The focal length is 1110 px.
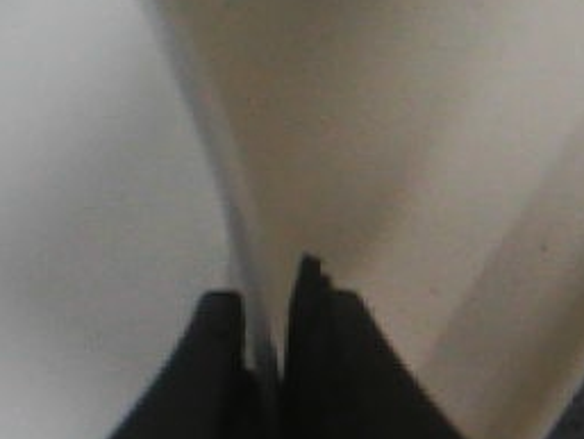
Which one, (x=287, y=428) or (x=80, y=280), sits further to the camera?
(x=80, y=280)

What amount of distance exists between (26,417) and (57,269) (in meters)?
0.024

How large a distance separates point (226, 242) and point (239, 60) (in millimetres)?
29

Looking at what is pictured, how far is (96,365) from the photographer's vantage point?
18.1 centimetres

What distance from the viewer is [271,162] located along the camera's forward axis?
178 mm

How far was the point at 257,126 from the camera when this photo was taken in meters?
0.178

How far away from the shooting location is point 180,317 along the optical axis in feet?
0.581

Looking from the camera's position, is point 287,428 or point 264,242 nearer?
point 287,428

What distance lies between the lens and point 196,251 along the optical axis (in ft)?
0.579

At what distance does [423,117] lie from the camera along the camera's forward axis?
174 millimetres

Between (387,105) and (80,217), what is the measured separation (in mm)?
53

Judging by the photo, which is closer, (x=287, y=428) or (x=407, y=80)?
(x=287, y=428)

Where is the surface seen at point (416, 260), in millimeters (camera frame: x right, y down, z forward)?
(20, 6, 177)

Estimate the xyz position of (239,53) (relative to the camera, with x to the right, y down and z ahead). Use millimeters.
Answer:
(-8, -27, 177)

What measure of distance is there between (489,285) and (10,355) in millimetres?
78

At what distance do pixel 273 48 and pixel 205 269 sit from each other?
0.037 meters

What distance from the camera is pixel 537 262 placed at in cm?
17.4

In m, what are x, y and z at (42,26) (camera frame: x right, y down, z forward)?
(-0.041, -0.031, 0.179)

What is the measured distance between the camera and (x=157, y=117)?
176 mm

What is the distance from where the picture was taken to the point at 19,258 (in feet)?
0.603

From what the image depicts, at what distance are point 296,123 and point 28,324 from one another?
0.055 m
